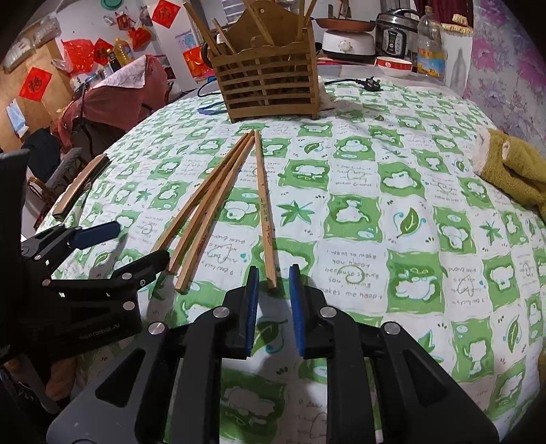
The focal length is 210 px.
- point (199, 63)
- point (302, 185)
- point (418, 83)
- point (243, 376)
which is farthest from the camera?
point (199, 63)

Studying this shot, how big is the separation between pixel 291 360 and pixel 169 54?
116.55 inches

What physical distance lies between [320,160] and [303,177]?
3.2cm

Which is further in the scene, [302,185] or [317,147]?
[317,147]

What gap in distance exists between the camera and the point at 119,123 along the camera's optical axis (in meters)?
1.22

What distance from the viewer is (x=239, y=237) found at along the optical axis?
0.16 metres

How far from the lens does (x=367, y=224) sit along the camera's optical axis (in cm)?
14.3

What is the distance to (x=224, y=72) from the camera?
0.817ft

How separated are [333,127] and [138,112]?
1858 mm

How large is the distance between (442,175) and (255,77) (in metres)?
0.27

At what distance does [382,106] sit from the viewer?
0.28 meters

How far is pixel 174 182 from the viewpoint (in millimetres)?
226

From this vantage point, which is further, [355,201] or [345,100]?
[345,100]

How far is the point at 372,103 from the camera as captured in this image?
0.962 ft

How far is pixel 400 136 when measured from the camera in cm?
21.3

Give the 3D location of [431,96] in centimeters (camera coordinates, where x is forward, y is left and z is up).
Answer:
(31.7, -36.4, 28.1)

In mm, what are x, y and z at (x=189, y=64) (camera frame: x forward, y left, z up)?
(1547, 836, 1530)

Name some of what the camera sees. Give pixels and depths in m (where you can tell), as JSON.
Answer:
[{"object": "lone chopstick", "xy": [264, 205], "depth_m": 0.174}, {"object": "black plug", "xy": [370, 83], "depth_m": 0.340}, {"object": "olive stuffed toy", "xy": [515, 171]}, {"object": "slatted wooden holder", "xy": [269, 85], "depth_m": 0.256}]
